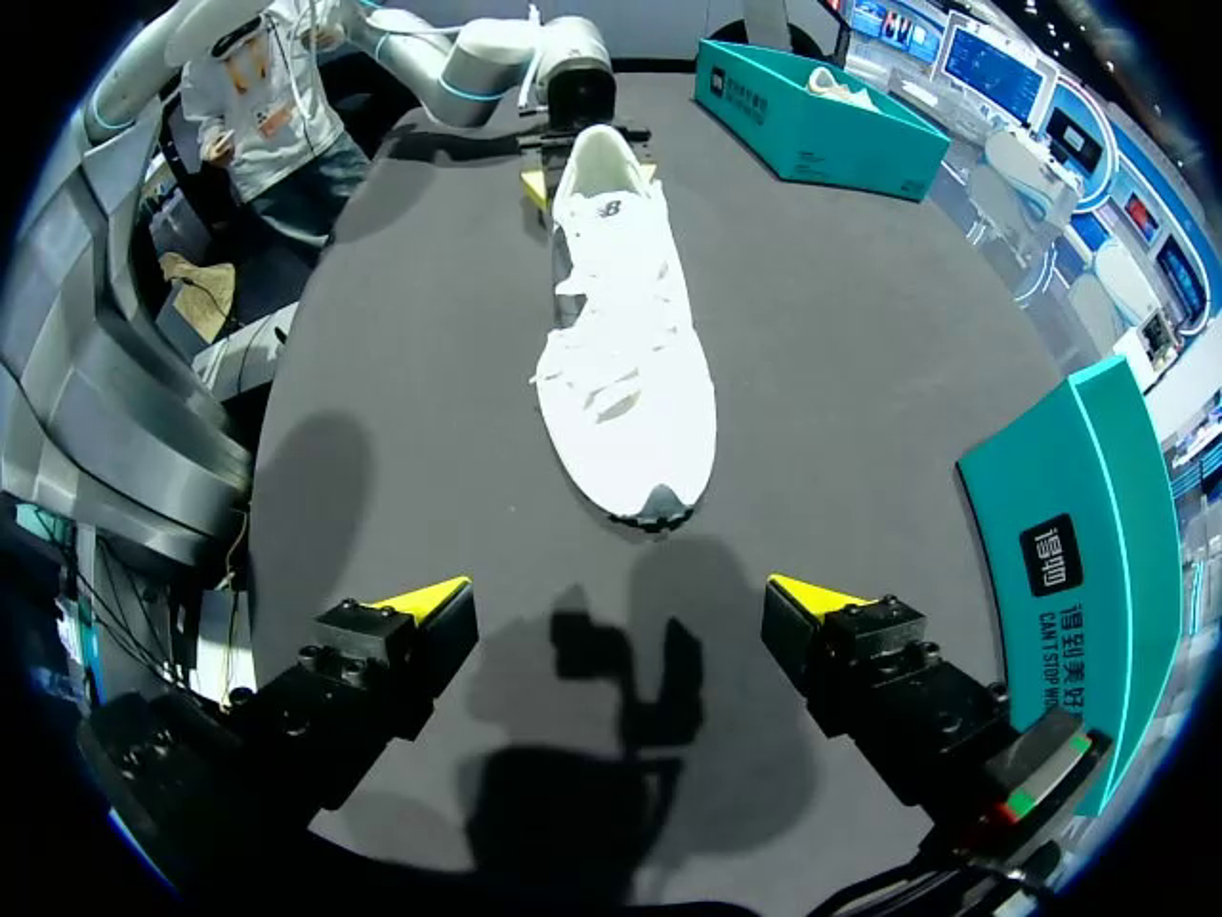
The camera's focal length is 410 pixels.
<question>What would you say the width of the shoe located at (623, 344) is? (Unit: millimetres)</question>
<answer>92 mm</answer>
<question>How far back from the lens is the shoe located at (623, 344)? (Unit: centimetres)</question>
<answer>22.0 cm</answer>
